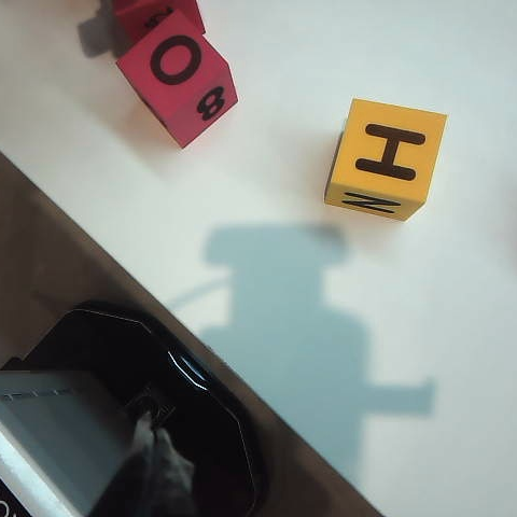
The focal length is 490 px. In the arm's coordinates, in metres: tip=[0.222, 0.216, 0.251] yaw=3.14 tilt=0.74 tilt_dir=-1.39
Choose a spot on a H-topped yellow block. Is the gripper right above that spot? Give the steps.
H-topped yellow block: pixel (381, 172)
Spot straight below the gripper: (248, 376)
Offset right in the image ≈ 0.076 m
Offset up in the image ≈ 0.111 m
Image right, in the arm's axes = (cos(yaw), sin(yaw)) = (cos(3.14), sin(3.14)) = (-1.000, 0.002)
Image up, in the arm's axes = (-sin(yaw), cos(yaw)) = (-0.002, -1.000)
Move = offset right × image right + offset up × image up = 0.076 × (-1.000, 0.002) + 0.111 × (-0.002, -1.000) = (-0.076, -0.111) m
Target = tip + move = (0.222, 0.216) + (-0.076, -0.111) = (0.146, 0.105) m
Distance to move = √((-0.076)² + (-0.111)²) = 0.135 m
Lined up (within 0.02 m)? 0.135 ≥ 0.02, so no
